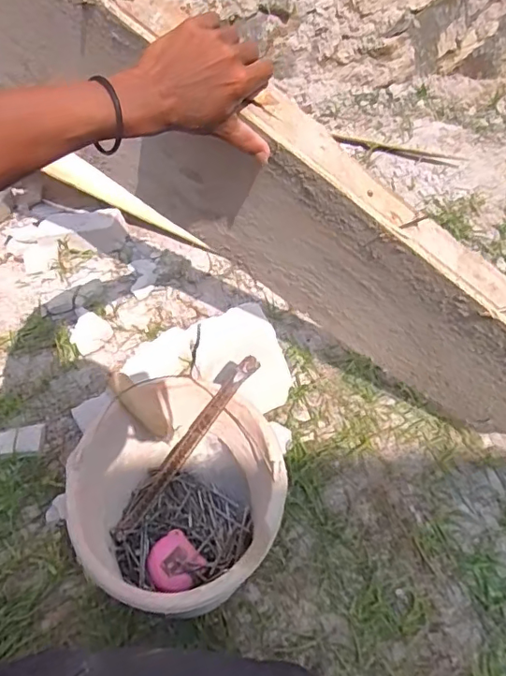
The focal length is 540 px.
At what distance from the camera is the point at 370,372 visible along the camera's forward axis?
105.5 cm

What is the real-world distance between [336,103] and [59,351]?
124.1 centimetres

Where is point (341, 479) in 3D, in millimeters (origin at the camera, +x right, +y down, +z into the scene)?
(133, 213, 918)

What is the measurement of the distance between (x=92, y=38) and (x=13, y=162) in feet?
0.59

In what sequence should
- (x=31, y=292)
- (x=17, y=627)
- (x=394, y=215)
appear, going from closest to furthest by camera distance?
(x=394, y=215), (x=17, y=627), (x=31, y=292)

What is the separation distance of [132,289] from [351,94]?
3.628 feet

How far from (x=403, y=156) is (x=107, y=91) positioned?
50.39 inches

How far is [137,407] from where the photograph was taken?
747mm

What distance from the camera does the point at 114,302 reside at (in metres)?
1.13

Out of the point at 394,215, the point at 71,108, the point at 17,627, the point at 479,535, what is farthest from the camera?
the point at 479,535

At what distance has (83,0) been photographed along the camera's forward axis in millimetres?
404

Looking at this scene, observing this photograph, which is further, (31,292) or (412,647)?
(31,292)

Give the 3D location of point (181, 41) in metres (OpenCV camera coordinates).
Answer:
(-0.059, -0.244, 0.406)

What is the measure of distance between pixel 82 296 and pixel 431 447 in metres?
0.71

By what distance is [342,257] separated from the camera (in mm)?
615

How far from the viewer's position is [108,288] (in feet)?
3.77

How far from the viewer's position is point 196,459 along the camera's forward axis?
32.38 inches

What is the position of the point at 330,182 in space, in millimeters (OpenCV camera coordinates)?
(69, -149, 495)

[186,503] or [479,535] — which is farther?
[479,535]

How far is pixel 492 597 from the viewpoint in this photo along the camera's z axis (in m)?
0.86

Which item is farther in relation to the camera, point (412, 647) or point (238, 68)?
point (412, 647)

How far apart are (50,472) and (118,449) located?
0.20m

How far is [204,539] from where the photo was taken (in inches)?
30.51
